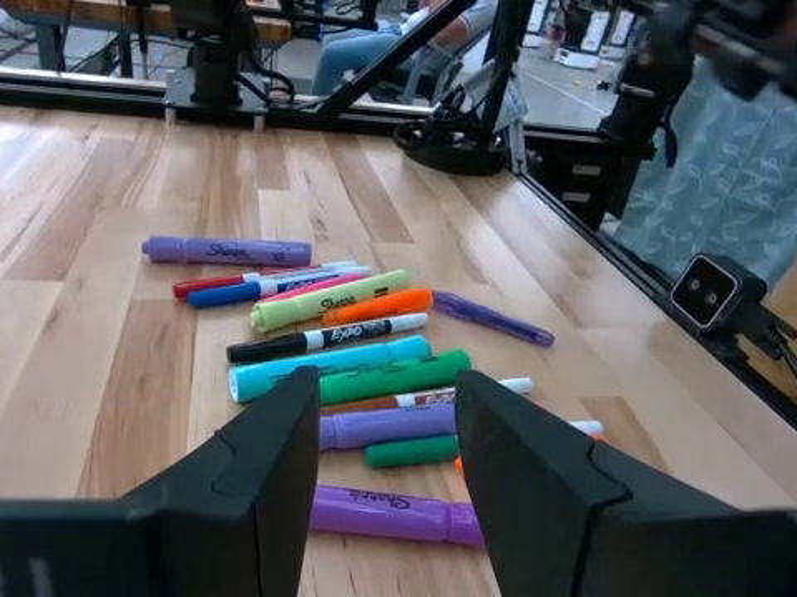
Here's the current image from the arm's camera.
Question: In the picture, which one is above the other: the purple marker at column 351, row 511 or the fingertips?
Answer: In the picture, the fingertips are above the purple marker at column 351, row 511.

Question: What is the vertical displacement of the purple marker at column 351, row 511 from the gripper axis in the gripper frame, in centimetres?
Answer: In gripper coordinates, the vertical delta from the gripper's pointing axis to the purple marker at column 351, row 511 is 11 cm down.

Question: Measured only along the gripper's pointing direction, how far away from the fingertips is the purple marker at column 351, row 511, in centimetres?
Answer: Along the gripper's pointing direction, the purple marker at column 351, row 511 lies ahead of the fingertips by 9 cm.

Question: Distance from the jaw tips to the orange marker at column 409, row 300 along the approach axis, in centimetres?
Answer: The approach depth from the fingertips to the orange marker at column 409, row 300 is about 26 cm.

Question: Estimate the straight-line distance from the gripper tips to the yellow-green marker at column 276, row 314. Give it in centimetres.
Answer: Right now, the yellow-green marker at column 276, row 314 is 24 cm from the gripper tips.

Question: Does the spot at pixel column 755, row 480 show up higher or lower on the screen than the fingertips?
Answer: In the image, the spot at pixel column 755, row 480 appears lower than the fingertips.

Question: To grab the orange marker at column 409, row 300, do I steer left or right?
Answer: With respect to the fingers, the orange marker at column 409, row 300 is located on the right.

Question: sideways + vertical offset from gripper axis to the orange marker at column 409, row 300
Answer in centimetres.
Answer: The in-plane displacement from the gripper axis to the orange marker at column 409, row 300 amounts to 3 cm right and 7 cm down.

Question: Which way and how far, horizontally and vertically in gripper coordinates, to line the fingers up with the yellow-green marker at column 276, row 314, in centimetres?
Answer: The in-plane displacement from the gripper axis to the yellow-green marker at column 276, row 314 amounts to 6 cm left and 7 cm down.

